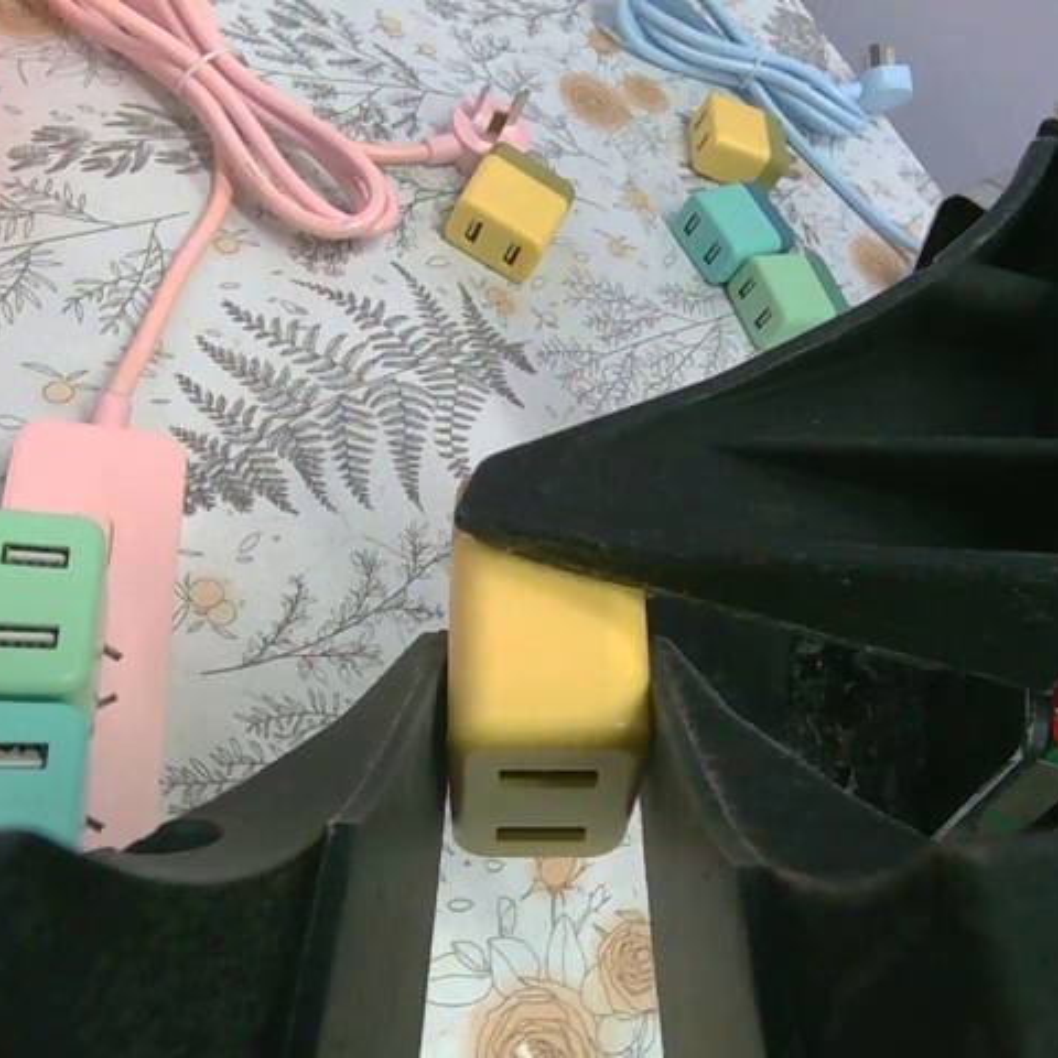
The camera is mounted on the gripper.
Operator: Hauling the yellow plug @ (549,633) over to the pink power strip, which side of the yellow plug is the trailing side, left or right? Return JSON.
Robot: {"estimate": "right"}
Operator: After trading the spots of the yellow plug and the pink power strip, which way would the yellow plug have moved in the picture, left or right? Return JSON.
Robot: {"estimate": "left"}
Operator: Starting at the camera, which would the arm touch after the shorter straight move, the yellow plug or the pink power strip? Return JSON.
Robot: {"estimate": "the yellow plug"}
